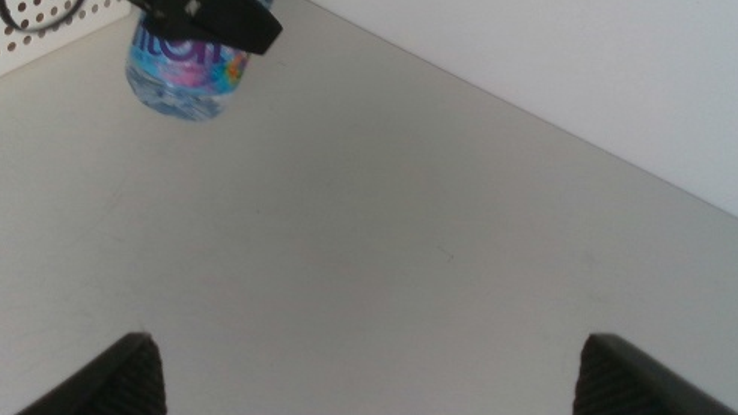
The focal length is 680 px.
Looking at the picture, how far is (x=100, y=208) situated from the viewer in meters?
0.491

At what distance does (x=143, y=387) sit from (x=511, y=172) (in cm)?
51.0

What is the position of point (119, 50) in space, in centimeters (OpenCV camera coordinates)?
(-23.8, -15.0, 64.1)

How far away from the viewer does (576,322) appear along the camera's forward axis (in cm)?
47.6

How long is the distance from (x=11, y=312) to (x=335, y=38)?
0.423 meters

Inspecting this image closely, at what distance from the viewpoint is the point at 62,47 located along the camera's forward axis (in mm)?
632

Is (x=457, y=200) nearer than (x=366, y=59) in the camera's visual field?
Yes

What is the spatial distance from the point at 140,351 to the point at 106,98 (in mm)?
532

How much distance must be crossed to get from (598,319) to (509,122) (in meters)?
0.226

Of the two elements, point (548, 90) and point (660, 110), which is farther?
point (548, 90)

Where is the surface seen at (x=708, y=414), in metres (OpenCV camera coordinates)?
(0.043, 0.027, 0.090)

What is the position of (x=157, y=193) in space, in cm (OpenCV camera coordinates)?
(-16.1, -1.1, 51.1)

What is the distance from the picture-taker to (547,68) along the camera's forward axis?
2.063 feet

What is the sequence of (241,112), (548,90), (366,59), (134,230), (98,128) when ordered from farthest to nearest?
(366,59)
(548,90)
(241,112)
(98,128)
(134,230)

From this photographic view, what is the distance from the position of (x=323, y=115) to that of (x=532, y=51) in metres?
0.200

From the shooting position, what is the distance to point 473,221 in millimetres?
536

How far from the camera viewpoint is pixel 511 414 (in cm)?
41.7

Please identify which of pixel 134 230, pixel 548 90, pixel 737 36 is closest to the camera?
pixel 134 230

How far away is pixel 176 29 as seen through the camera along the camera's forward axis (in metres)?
0.346

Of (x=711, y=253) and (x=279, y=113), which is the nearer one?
(x=711, y=253)

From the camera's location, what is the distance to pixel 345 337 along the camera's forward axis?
441mm

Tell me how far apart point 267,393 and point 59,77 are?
368mm

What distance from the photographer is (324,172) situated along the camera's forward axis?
21.79 inches
